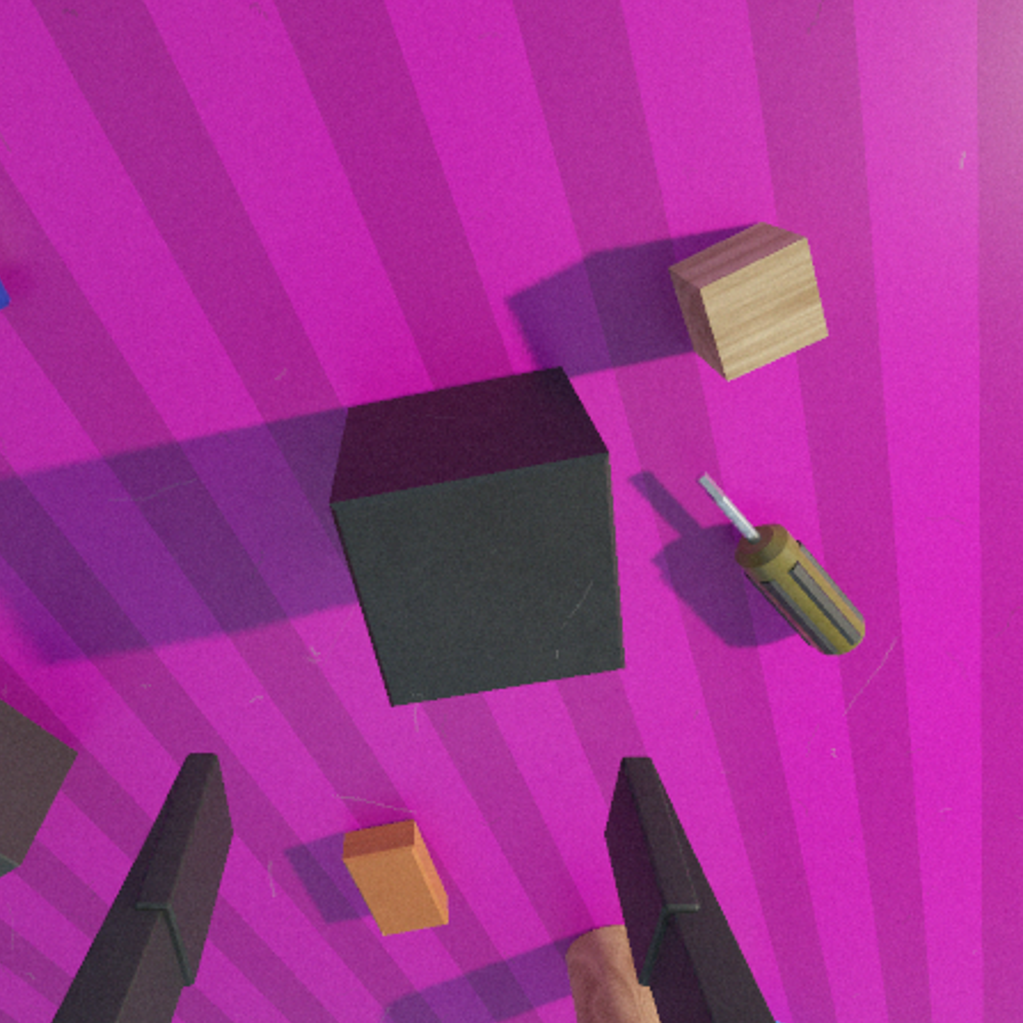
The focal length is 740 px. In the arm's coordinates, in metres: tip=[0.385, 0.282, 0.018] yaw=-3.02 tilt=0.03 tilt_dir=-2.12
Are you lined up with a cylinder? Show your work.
Cylinder: pixel (616, 1014)
Where the gripper would land: (418, 638)
Offset right in the image: about 0.086 m
Offset up in the image: about -0.217 m
Image right, in the arm's axes = (cos(yaw), sin(yaw)) = (cos(-3.02), sin(-3.02)) = (-0.993, -0.121)
Image up, in the arm's axes = (-sin(yaw), cos(yaw)) = (0.121, -0.993)
Move = offset right * image right + offset up * image up = 0.086 * (-0.993, -0.121) + (-0.217) * (0.121, -0.993) = (-0.112, 0.205) m
Target = tip + move = (0.385, 0.282) + (-0.112, 0.205) = (0.273, 0.487) m
Length of the move = sqrt((-0.112)^2 + 0.205^2) = 0.234 m
Lined up (within 0.02 m)? 0.234 >= 0.02, so no
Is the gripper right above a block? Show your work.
Block: pixel (397, 877)
Where the gripper would land: (418, 638)
Offset right in the image: about -0.006 m
Offset up in the image: about -0.157 m
Image right, in the arm's axes = (cos(yaw), sin(yaw)) = (cos(-3.02), sin(-3.02)) = (-0.993, -0.121)
Image up, in the arm's axes = (-sin(yaw), cos(yaw)) = (0.121, -0.993)
Move = offset right * image right + offset up * image up = -0.006 * (-0.993, -0.121) + (-0.157) * (0.121, -0.993) = (-0.013, 0.157) m
Target = tip + move = (0.385, 0.282) + (-0.013, 0.157) = (0.372, 0.439) m
Length of the move = sqrt((-0.013)^2 + 0.157^2) = 0.158 m
Lined up (within 0.02 m)? 0.158 >= 0.02, so no
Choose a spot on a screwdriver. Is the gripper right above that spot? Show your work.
Screwdriver: pixel (792, 580)
Where the gripper would land: (418, 638)
Offset right in the image: about 0.114 m
Offset up in the image: about -0.011 m, after correcting for the viewing angle (in raw pixels, the point is above the landing spot)
Image right, in the arm's axes = (cos(yaw), sin(yaw)) = (cos(-3.02), sin(-3.02)) = (-0.993, -0.121)
Image up, in the arm's axes = (-sin(yaw), cos(yaw)) = (0.121, -0.993)
Move = offset right * image right + offset up * image up = 0.114 * (-0.993, -0.121) + (-0.011) * (0.121, -0.993) = (-0.115, -0.003) m
Target = tip + move = (0.385, 0.282) + (-0.115, -0.003) = (0.270, 0.279) m
Length of the move = sqrt((-0.115)^2 + (-0.003)^2) = 0.115 m
Lined up (within 0.02 m)? 0.115 >= 0.02, so no
